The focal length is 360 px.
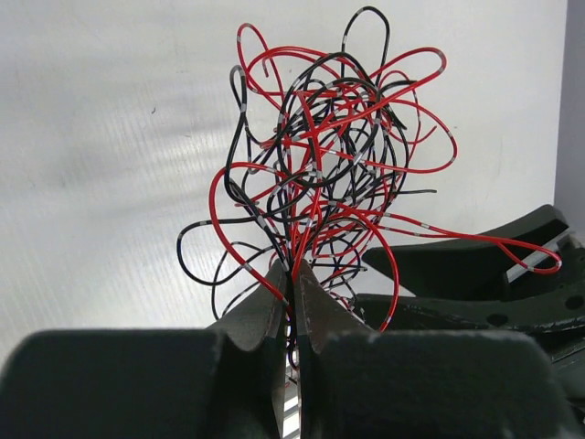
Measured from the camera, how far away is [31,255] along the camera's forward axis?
248 millimetres

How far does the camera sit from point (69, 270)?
26.0cm

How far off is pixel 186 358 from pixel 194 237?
270 millimetres

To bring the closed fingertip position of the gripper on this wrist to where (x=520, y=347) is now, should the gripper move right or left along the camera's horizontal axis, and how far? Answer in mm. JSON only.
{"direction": "right", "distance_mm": 23}

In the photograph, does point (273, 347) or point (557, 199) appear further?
point (557, 199)

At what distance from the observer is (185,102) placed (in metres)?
0.268

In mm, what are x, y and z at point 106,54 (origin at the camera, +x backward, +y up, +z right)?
(-240, 116, -117)

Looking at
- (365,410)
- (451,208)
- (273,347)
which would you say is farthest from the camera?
(451,208)

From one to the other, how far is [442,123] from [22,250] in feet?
1.223

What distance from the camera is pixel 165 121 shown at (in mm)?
265

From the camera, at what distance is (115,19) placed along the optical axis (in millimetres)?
238

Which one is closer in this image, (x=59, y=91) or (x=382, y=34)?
(x=59, y=91)

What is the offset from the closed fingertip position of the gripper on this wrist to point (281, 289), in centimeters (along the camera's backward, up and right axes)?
(4.1, -0.2, 0.2)

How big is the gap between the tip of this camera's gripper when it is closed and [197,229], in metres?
0.160

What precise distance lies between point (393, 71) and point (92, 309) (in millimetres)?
337

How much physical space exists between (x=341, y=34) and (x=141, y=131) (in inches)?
7.57

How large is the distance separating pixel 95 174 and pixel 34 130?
4.3 centimetres

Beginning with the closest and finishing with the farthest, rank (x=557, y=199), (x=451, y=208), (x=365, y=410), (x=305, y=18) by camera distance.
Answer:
(x=365, y=410), (x=305, y=18), (x=451, y=208), (x=557, y=199)

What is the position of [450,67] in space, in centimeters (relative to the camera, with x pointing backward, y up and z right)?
(-37.8, 17.2, 18.5)

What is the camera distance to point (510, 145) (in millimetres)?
460

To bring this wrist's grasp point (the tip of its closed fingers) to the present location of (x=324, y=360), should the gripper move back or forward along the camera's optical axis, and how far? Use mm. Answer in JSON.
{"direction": "back", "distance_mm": 112}

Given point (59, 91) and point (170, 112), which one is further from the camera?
point (170, 112)

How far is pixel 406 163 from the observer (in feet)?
1.211

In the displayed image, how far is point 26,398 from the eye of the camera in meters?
0.030

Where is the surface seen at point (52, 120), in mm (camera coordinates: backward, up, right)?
(-236, 70, -149)

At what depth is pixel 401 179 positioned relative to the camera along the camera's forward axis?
36.2 cm

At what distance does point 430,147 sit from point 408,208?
7.1 cm
